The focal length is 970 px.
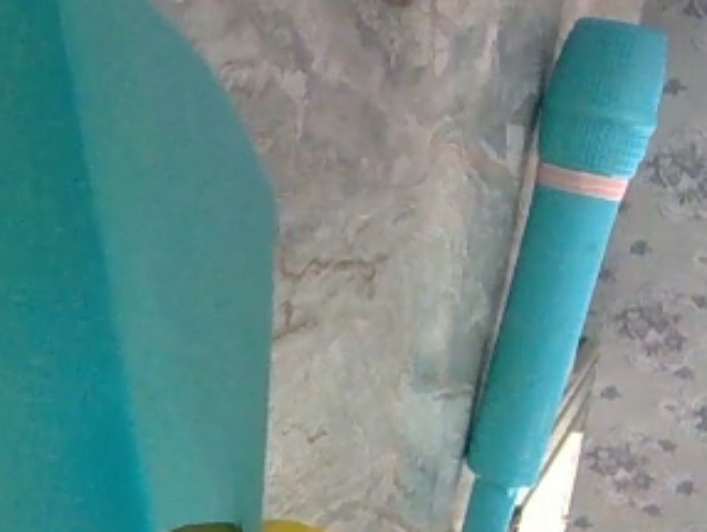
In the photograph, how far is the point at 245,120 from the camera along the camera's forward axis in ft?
0.666

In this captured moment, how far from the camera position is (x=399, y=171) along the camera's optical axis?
292mm

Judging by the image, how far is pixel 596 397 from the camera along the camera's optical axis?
766mm

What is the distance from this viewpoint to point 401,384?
0.343 meters

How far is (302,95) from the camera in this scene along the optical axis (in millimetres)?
223

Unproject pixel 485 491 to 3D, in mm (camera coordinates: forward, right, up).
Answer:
(449, 57, -100)

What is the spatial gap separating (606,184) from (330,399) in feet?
0.573

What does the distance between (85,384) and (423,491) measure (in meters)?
0.267

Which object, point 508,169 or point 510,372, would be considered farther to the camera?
point 510,372

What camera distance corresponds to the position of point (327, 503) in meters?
0.307

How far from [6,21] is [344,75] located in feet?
0.408

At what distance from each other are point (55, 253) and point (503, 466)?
328 mm

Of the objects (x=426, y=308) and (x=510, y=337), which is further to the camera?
(x=510, y=337)

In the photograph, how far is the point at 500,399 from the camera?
43.4 centimetres

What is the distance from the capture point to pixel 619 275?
2.393ft

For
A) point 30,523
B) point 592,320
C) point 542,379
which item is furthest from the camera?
point 592,320

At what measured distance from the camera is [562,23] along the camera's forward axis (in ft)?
1.378

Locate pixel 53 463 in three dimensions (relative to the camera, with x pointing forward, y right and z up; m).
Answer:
(0.158, -0.050, -0.033)

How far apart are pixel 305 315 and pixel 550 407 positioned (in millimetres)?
207

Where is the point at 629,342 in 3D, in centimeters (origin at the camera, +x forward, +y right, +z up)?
(74.3, 19.8, -5.5)

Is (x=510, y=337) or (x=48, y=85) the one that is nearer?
(x=48, y=85)

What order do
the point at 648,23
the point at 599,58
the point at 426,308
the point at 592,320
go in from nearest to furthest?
the point at 426,308
the point at 599,58
the point at 648,23
the point at 592,320

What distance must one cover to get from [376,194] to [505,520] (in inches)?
8.97
